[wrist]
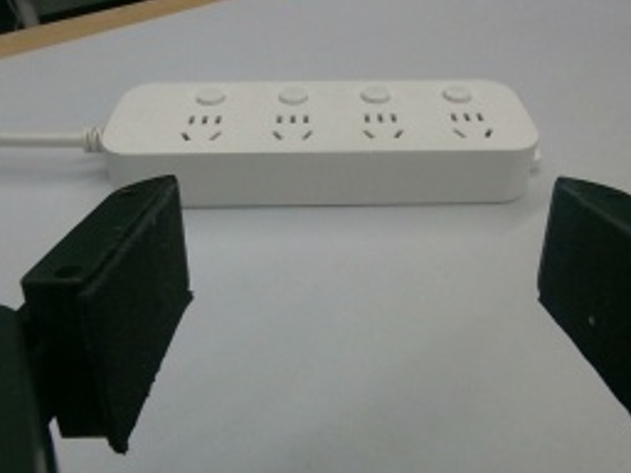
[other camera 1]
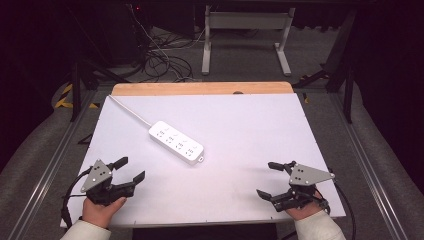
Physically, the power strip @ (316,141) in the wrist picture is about 20.1 cm in length.
